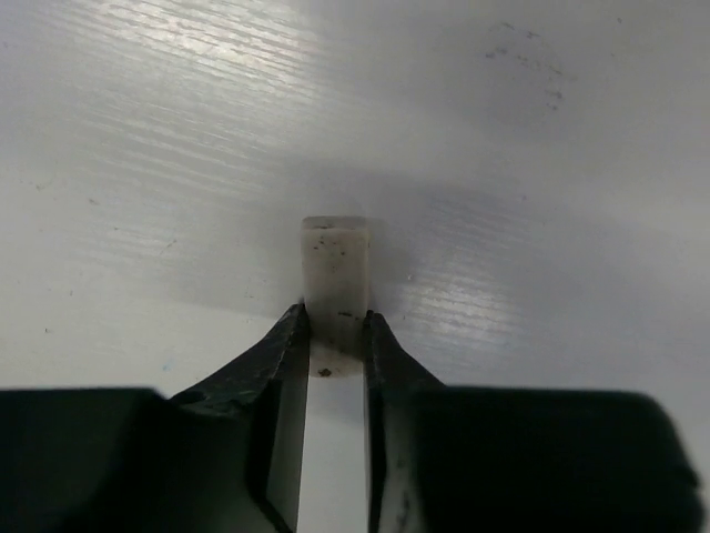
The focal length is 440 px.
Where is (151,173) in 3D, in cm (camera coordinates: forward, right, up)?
(12.9, -6.1, 2.9)

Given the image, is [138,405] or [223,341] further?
[223,341]

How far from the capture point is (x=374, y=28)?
0.113 m

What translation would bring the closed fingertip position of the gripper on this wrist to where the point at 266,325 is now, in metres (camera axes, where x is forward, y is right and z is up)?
(0.002, -0.025, -0.003)

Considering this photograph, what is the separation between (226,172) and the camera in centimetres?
12.9

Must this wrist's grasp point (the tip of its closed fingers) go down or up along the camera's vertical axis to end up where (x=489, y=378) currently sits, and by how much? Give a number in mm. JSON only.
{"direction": "down", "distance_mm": 23}

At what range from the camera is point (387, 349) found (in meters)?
0.104

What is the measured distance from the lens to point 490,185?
130 mm

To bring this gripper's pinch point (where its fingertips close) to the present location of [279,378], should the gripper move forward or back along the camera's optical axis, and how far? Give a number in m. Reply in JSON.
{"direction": "back", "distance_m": 0.055}

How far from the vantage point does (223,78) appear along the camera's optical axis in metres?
0.118

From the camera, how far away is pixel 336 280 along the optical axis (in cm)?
13.5

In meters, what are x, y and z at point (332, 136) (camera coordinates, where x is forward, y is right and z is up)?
(0.124, -0.006, 0.038)

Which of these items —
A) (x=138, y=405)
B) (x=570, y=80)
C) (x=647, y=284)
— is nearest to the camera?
(x=138, y=405)

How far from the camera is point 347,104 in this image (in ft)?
0.396

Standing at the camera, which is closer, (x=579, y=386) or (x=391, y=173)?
(x=391, y=173)

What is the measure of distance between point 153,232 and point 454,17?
4.21 inches

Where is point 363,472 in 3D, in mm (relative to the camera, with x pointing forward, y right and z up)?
(183, 3, -85)

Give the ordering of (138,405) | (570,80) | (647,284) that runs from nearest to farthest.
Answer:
1. (138,405)
2. (570,80)
3. (647,284)

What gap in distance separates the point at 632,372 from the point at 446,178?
0.344 ft

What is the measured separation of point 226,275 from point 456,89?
0.090 metres

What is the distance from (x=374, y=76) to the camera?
0.117 m

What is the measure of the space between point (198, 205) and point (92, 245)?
3.9 cm

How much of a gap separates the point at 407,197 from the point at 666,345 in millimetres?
110

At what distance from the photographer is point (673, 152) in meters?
0.126

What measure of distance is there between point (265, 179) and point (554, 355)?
4.63 inches

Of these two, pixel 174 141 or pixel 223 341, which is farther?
pixel 223 341

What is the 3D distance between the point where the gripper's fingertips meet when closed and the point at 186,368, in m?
0.060
